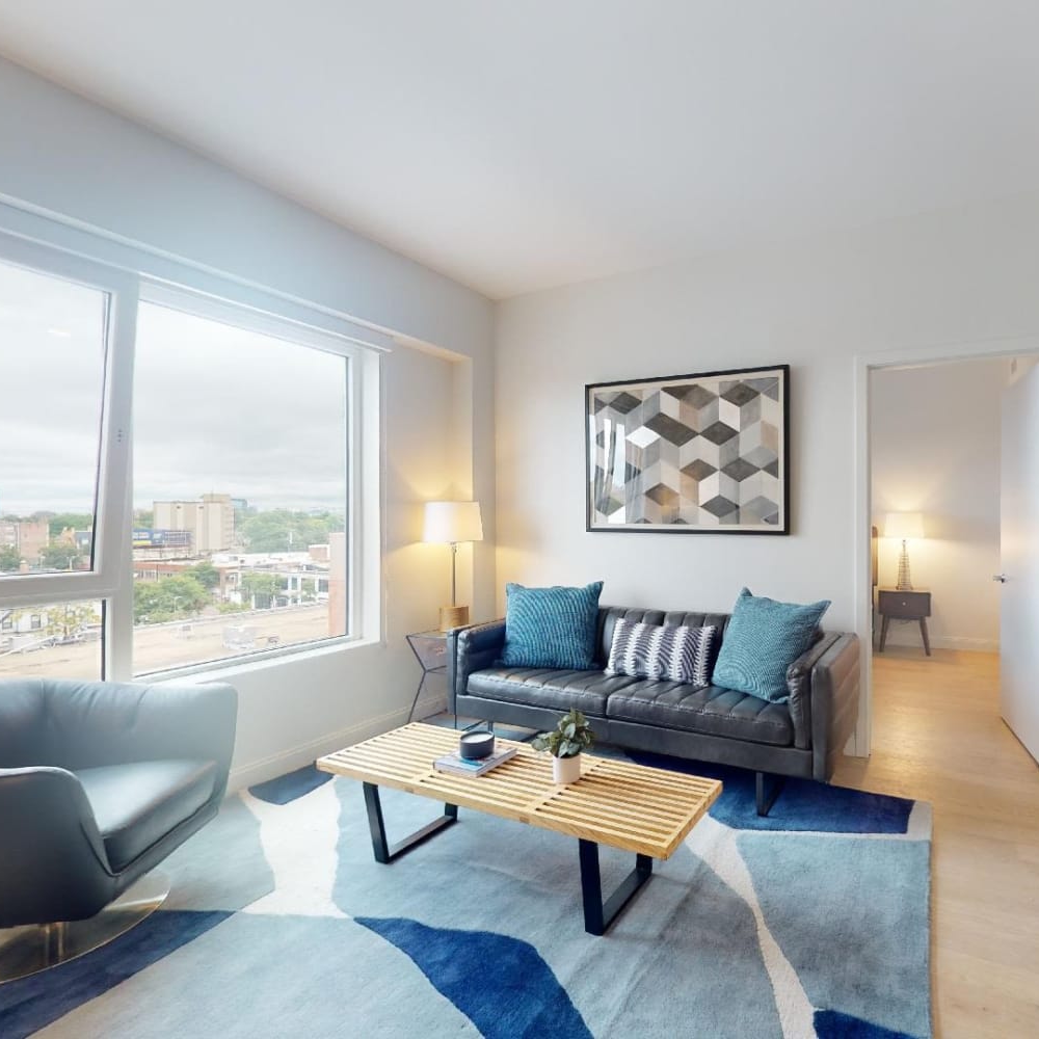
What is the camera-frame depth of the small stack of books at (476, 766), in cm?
244.5
